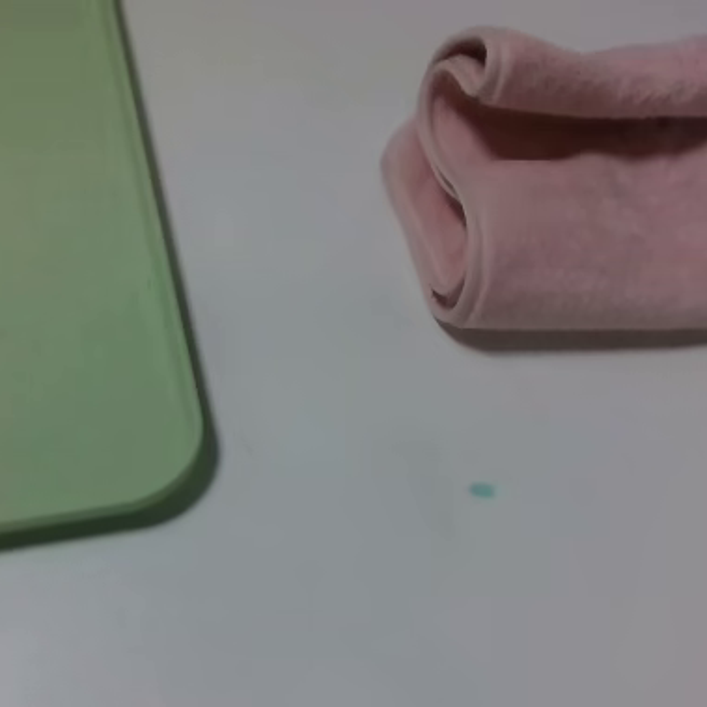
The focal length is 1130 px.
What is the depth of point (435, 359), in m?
0.385
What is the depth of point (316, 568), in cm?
34.5
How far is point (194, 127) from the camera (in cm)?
43.3
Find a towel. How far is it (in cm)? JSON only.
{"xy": [631, 187], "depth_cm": 39.4}
